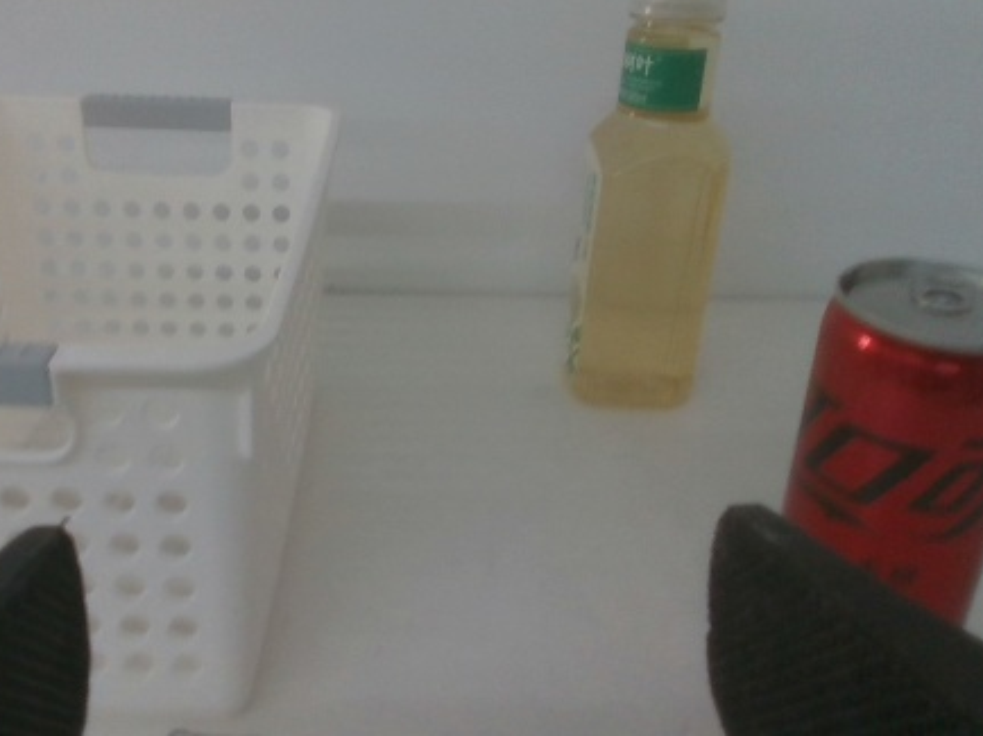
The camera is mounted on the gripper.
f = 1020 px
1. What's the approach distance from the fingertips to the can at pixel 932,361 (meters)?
0.142 m
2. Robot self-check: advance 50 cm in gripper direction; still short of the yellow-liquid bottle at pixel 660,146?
No
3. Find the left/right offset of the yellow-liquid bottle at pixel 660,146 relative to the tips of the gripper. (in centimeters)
Right by 12.6 cm
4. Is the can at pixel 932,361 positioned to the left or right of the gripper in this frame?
Right
